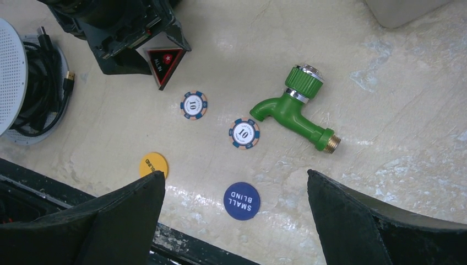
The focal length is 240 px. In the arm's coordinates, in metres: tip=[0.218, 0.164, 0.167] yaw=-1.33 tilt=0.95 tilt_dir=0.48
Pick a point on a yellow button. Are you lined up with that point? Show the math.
Yellow button: at (153, 163)
Going straight down, the gripper lands at: (275, 169)
Error right in the picture ≈ -0.174 m
Error up in the picture ≈ 0.007 m
Picture right, in the arm's axes = (cos(yaw), sin(yaw)) = (cos(-1.33), sin(-1.33)) = (0.238, -0.971)
Picture up, in the arm's axes = (-sin(yaw), cos(yaw)) = (0.971, 0.238)
Move = error right * picture right + error up * picture up = -0.174 * (0.238, -0.971) + 0.007 * (0.971, 0.238) = (-0.035, 0.171) m
Target = tip + move = (0.218, 0.164) + (-0.035, 0.171) = (0.183, 0.335) m
Distance to move = sqrt((-0.035)^2 + 0.171^2) = 0.175 m
Lined up (within 0.02 m)? 0.175 >= 0.02, so no
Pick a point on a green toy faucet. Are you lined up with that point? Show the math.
Green toy faucet: at (304, 81)
Going straight down, the gripper lands at: (275, 169)
Error right in the picture ≈ 0.039 m
Error up in the picture ≈ 0.095 m
Picture right, in the arm's axes = (cos(yaw), sin(yaw)) = (cos(-1.33), sin(-1.33)) = (0.238, -0.971)
Picture up, in the arm's axes = (-sin(yaw), cos(yaw)) = (0.971, 0.238)
Move = error right * picture right + error up * picture up = 0.039 * (0.238, -0.971) + 0.095 * (0.971, 0.238) = (0.102, -0.015) m
Target = tip + move = (0.218, 0.164) + (0.102, -0.015) = (0.320, 0.149) m
Distance to move = sqrt(0.102^2 + (-0.015)^2) = 0.103 m
Lined up (within 0.02 m)? 0.103 >= 0.02, so no
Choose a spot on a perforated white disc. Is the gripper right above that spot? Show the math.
Perforated white disc: at (14, 63)
Going straight down, the gripper lands at: (275, 169)
Error right in the picture ≈ -0.363 m
Error up in the picture ≈ 0.149 m
Picture right, in the arm's axes = (cos(yaw), sin(yaw)) = (cos(-1.33), sin(-1.33)) = (0.238, -0.971)
Picture up, in the arm's axes = (-sin(yaw), cos(yaw)) = (0.971, 0.238)
Move = error right * picture right + error up * picture up = -0.363 * (0.238, -0.971) + 0.149 * (0.971, 0.238) = (0.058, 0.388) m
Target = tip + move = (0.218, 0.164) + (0.058, 0.388) = (0.276, 0.552) m
Distance to move = sqrt(0.058^2 + 0.388^2) = 0.392 m
Lined up (within 0.02 m)? 0.392 >= 0.02, so no
